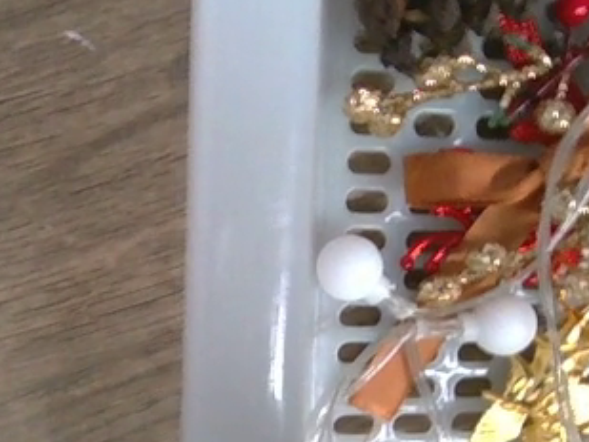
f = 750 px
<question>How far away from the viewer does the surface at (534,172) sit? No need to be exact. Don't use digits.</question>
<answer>Eighteen centimetres</answer>
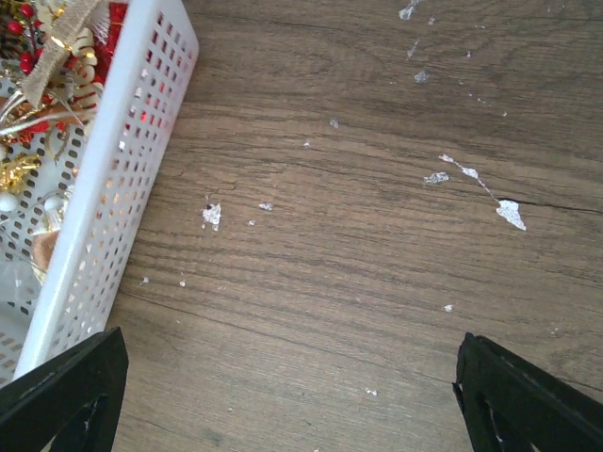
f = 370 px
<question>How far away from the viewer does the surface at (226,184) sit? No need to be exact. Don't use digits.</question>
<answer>Twenty-seven centimetres</answer>
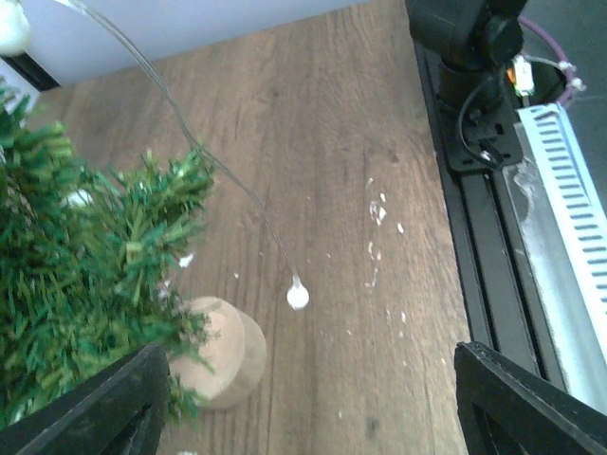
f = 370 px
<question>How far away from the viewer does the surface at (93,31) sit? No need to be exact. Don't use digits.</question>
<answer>Sixty-nine centimetres</answer>
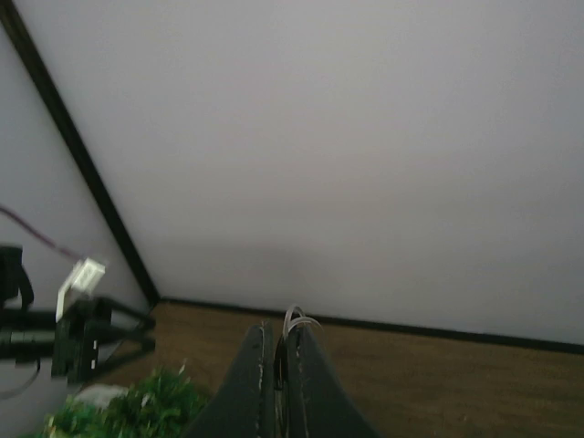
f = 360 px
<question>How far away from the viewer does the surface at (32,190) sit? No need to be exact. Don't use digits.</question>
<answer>Seventy-nine centimetres</answer>
